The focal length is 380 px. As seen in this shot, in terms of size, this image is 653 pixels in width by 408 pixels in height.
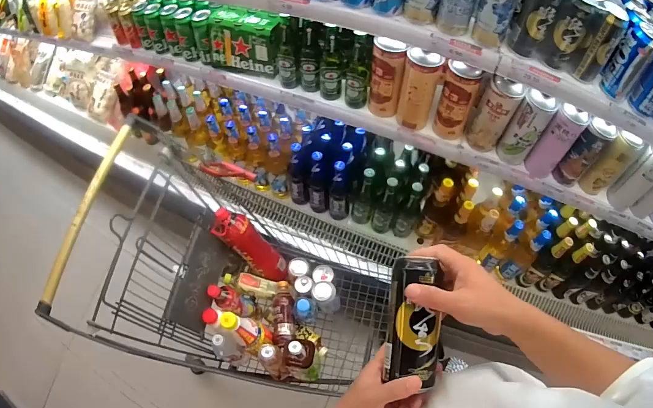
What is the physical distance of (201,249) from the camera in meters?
0.937

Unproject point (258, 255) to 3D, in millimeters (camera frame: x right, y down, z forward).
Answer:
(-189, 143, 1024)

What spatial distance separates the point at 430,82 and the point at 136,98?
95.7 centimetres

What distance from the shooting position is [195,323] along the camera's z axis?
882 millimetres

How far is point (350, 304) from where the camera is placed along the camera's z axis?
42.43 inches

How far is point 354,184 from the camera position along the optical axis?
3.596 feet

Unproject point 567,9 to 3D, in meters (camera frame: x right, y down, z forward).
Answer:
(0.396, -0.324, 0.468)

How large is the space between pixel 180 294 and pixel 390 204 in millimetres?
603

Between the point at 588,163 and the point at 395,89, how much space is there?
48.1 cm

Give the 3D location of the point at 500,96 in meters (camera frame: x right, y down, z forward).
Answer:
(0.356, -0.221, 0.695)

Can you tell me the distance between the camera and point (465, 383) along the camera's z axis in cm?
36.6

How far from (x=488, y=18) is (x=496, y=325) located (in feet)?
1.642

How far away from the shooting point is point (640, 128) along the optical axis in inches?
20.94

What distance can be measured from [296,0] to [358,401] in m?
0.713

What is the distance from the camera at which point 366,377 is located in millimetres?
431

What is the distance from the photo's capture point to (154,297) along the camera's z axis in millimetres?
782

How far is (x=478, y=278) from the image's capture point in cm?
40.0
